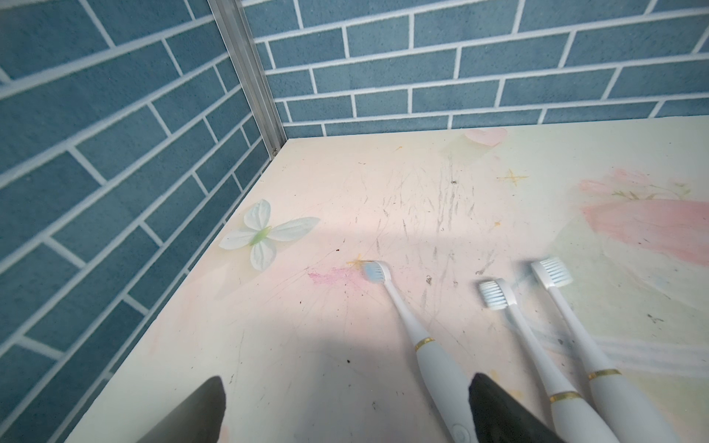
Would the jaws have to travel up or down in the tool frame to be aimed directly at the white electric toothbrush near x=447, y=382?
Down.
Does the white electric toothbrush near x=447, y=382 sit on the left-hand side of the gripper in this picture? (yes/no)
No.
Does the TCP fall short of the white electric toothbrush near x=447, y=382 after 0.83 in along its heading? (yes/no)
Yes.
